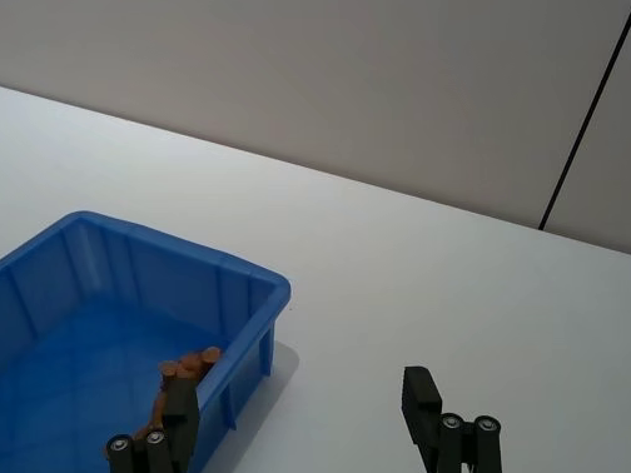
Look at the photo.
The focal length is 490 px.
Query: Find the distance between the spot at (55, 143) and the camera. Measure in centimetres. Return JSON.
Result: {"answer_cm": 58.0}
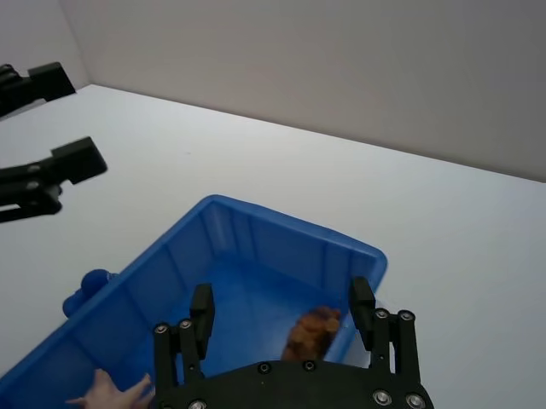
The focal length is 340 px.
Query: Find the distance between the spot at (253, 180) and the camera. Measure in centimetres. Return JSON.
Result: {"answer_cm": 46.2}
